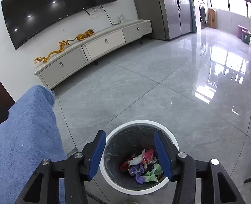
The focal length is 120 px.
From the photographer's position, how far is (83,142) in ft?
2.30

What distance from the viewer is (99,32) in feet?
4.46

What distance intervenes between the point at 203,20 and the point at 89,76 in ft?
9.87

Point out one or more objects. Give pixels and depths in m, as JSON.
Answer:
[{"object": "white-rimmed bin", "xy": [111, 178], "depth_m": 0.291}]

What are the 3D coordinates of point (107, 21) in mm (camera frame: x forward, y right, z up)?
(1445, -283, 1221)

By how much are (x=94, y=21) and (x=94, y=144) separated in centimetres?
177.5

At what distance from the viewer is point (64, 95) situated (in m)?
1.19

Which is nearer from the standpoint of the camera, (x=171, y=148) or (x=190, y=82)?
(x=171, y=148)

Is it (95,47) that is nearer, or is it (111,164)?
(111,164)

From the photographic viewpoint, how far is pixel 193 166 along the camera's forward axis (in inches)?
2.35

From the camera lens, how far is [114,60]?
4.883ft

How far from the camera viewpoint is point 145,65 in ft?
3.86

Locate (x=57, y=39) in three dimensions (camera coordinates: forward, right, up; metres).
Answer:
(1.152, -0.899, 0.814)

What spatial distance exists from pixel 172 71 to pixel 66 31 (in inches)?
54.71

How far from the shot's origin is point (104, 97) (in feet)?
3.18

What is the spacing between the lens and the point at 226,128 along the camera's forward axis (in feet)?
1.58

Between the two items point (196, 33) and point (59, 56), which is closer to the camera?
point (59, 56)

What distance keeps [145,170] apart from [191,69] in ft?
3.22
